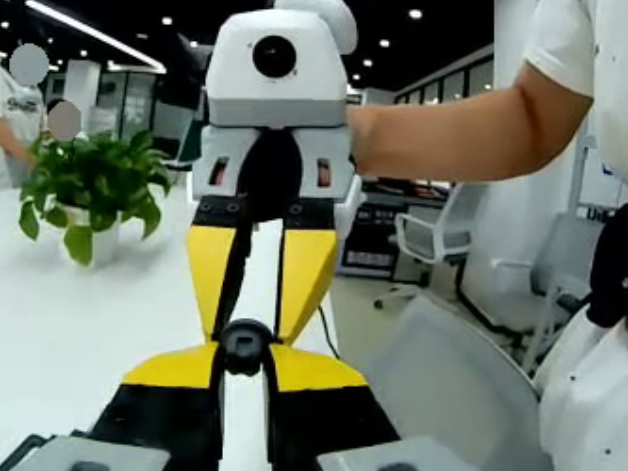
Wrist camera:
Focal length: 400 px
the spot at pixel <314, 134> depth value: 23 centimeters.
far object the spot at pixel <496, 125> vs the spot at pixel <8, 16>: The spot at pixel <8, 16>.
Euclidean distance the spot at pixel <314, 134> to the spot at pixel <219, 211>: 8 centimeters.
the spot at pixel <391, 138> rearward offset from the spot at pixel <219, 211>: 14 centimeters.
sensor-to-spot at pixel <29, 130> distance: 130 centimeters.
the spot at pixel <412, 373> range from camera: 44 centimeters.
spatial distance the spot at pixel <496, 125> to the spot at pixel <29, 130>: 169 centimeters.
